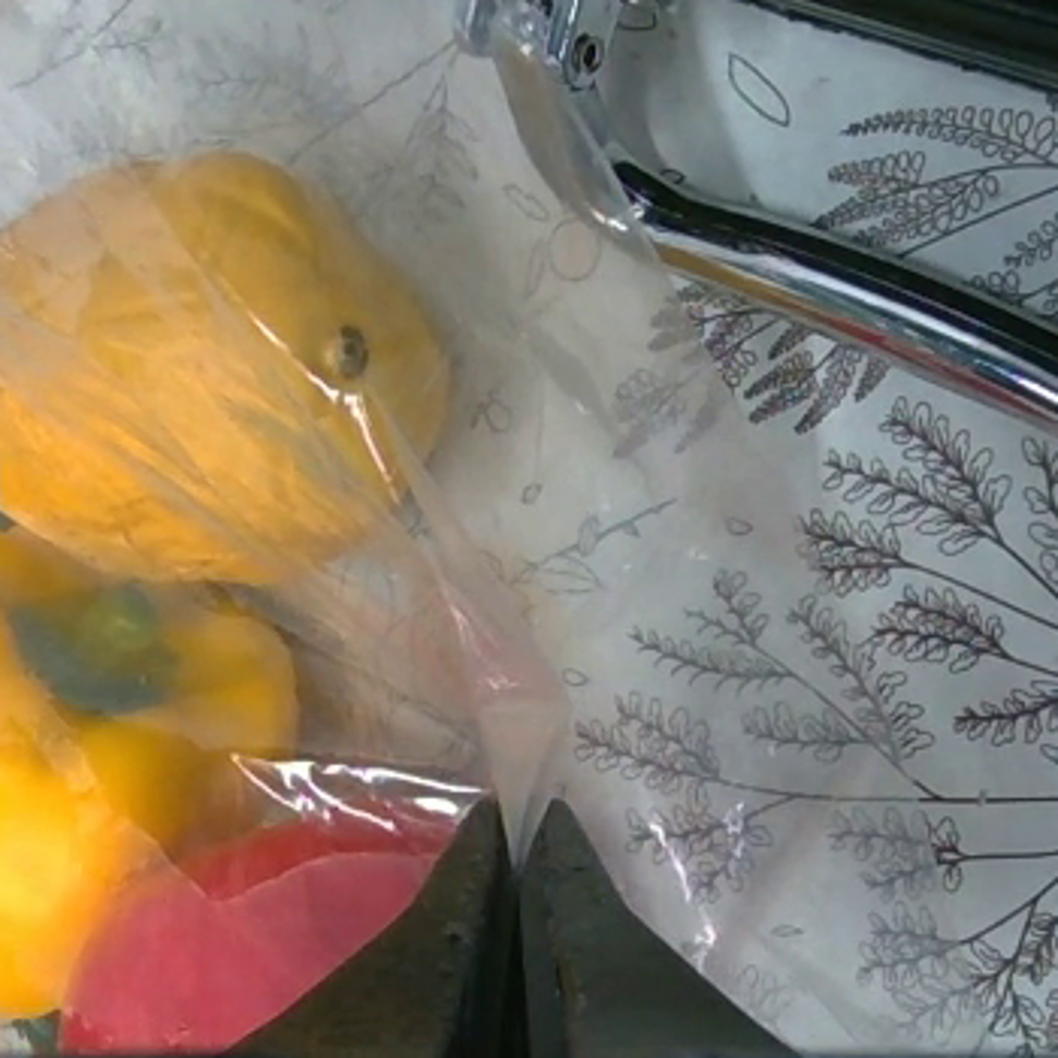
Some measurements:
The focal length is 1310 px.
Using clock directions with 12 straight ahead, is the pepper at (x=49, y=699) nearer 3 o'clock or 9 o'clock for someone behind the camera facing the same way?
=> 9 o'clock
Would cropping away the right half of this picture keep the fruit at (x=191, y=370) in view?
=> yes
